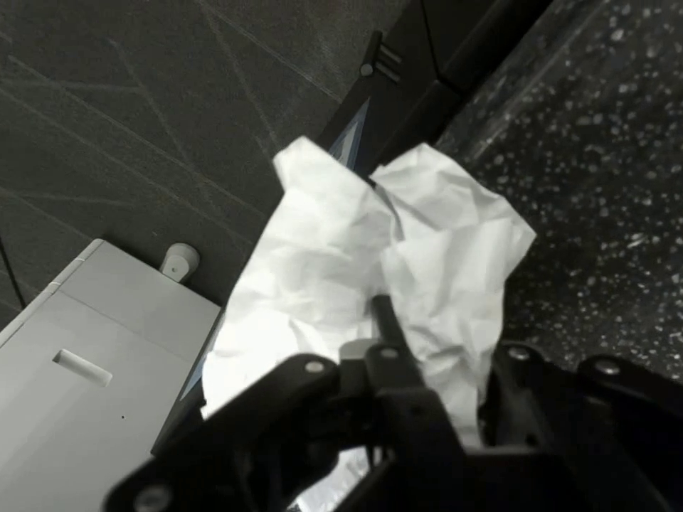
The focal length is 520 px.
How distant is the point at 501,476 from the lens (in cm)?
9.0

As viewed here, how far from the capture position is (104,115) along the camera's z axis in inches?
41.59

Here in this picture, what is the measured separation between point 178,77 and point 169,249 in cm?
38.7

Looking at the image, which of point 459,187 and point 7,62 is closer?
point 459,187

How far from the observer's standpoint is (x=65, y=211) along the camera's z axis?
3.931 ft

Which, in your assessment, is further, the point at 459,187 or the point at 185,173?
the point at 185,173

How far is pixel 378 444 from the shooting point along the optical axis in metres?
0.107

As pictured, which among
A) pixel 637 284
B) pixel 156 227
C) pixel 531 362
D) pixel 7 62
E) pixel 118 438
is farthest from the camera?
pixel 156 227

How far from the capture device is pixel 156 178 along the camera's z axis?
1.128m

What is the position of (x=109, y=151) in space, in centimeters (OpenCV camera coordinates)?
(-49.3, -22.3, 110.0)

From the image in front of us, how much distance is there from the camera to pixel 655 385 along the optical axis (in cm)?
11.5

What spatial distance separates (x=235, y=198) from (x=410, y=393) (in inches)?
42.31

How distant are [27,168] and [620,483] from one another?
1.318 metres

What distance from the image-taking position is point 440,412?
9.7 cm

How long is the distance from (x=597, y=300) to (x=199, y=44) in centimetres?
96.2

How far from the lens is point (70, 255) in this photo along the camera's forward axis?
4.152 ft

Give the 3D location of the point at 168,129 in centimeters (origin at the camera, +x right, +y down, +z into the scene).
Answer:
(-35.5, -25.9, 106.3)

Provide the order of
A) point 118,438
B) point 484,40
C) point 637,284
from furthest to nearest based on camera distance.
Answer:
point 118,438
point 484,40
point 637,284

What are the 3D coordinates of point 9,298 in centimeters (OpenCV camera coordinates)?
(-88.1, 11.3, 136.2)

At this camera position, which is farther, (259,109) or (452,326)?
(259,109)

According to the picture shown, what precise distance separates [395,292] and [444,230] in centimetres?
2.2

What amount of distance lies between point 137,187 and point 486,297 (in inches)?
44.41

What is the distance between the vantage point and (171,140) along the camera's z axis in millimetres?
1076
